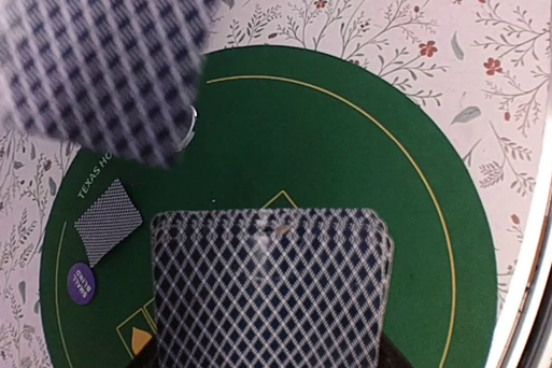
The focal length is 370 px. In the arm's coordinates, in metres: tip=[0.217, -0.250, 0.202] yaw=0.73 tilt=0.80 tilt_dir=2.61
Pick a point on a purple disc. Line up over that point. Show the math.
Purple disc: at (81, 278)
Spot straight below the gripper: (269, 348)
Offset right in the picture: about -0.281 m
Offset up in the picture: about 0.010 m
Picture right, in the arm's axes = (cos(yaw), sin(yaw)) = (cos(0.73), sin(0.73)) = (0.745, 0.667)
Picture up, in the arm's axes = (-sin(yaw), cos(yaw)) = (-0.667, 0.745)
Move = offset right * picture right + offset up * picture up = -0.281 * (0.745, 0.667) + 0.010 * (-0.667, 0.745) = (-0.216, -0.180) m
New position = tip + move = (0.217, -0.250) + (-0.216, -0.180) = (0.001, -0.430) m
Length of the move = sqrt((-0.216)^2 + (-0.180)^2) = 0.281 m
Lined up before moving (within 0.02 m)? 0.281 >= 0.02, so no
